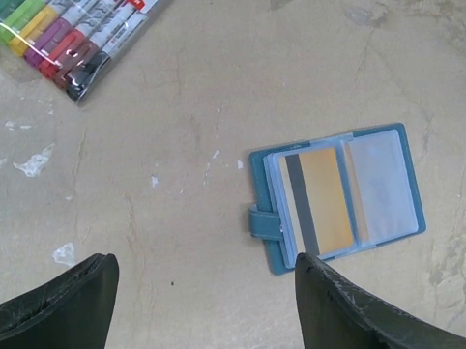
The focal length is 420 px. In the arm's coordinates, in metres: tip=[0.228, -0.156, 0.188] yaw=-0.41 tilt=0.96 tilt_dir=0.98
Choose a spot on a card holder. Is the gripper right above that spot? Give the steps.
Card holder: pixel (338, 205)
Going straight down, the gripper lands at: (156, 247)
Error right in the picture: about 0.149 m
Error up in the picture: about 0.035 m
Picture right, in the arm's axes = (cos(yaw), sin(yaw)) = (cos(-0.41), sin(-0.41)) = (0.917, -0.399)
Picture up, in the arm's axes = (-sin(yaw), cos(yaw)) = (0.399, 0.917)
Move = error right * picture right + error up * picture up = 0.149 * (0.917, -0.399) + 0.035 * (0.399, 0.917) = (0.151, -0.027) m
Goal = tip + move = (0.228, -0.156) + (0.151, -0.027) = (0.379, -0.183) m
Length of the move = sqrt(0.151^2 + (-0.027)^2) = 0.153 m
Lined up (within 0.02 m)? 0.153 >= 0.02, so no
